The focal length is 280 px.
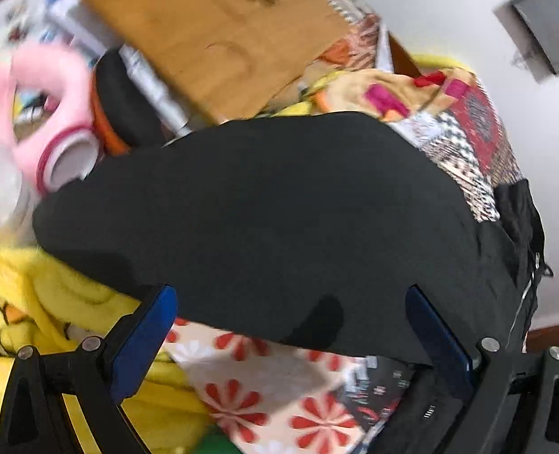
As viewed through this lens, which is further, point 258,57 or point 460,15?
point 460,15

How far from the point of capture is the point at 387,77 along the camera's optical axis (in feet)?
1.404

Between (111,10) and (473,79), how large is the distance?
0.712 meters

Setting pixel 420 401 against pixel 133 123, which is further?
pixel 133 123

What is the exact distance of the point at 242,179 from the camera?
6.83 inches

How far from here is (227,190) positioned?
0.168 metres

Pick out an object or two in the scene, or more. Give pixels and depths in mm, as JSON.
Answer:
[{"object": "hoodie sleeve", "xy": [272, 233], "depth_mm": 162}, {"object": "lap desk", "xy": [219, 32], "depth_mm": 295}]

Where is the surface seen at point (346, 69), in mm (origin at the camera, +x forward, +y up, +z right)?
(598, 397, 166)

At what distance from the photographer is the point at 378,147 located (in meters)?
0.213

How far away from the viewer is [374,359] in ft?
0.488

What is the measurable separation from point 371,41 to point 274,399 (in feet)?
2.899

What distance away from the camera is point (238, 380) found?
0.443ft

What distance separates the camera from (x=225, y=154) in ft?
0.590

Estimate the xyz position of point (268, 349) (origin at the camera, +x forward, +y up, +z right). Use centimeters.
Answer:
(14.5, -6.9, -0.6)

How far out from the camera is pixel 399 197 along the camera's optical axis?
20.1 centimetres

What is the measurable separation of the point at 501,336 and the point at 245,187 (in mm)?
442

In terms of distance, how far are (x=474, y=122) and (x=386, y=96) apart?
21.4 cm
